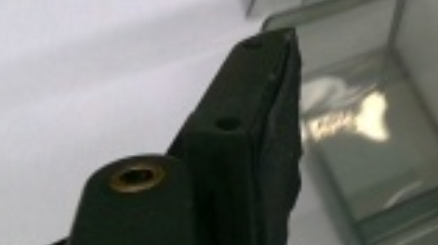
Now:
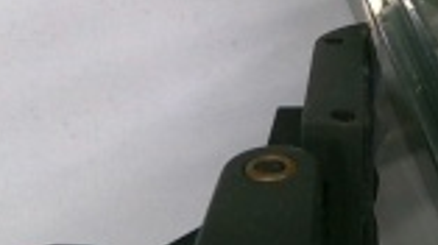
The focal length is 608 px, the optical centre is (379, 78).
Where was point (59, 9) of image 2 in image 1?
hidden
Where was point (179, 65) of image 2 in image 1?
out of view
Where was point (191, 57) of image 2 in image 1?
out of view
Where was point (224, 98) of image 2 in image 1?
out of view
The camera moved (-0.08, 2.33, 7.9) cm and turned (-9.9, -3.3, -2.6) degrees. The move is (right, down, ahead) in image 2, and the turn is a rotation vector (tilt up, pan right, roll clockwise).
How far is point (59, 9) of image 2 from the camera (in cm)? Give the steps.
Match in image 1: hidden, so can't triangulate
Estimated depth ~ 11.5 cm
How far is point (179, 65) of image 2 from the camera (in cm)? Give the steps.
Match in image 1: out of view, so can't triangulate
Estimated depth ~ 11.3 cm
